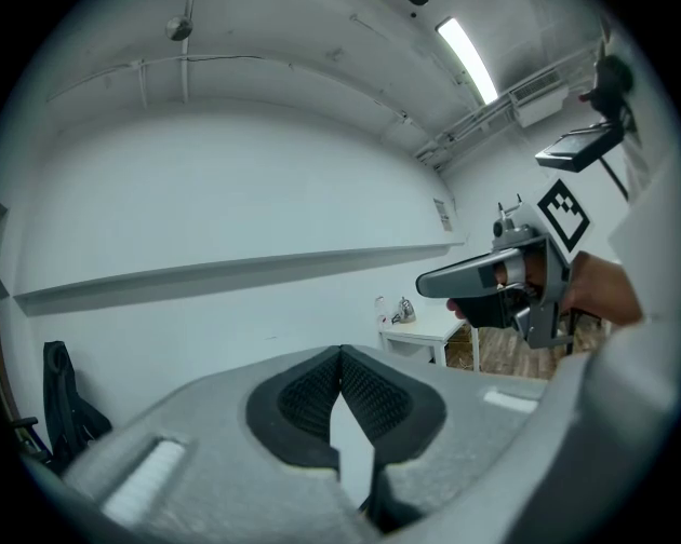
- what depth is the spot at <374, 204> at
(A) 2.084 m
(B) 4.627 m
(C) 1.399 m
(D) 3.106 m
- C
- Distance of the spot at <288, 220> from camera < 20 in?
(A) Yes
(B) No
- B
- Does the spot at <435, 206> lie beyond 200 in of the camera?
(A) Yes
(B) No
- B
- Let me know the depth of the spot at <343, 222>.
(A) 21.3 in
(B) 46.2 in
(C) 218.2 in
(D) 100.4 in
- B
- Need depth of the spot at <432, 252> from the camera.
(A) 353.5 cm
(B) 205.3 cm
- B
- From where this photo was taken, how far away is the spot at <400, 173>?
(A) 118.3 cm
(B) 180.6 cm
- B
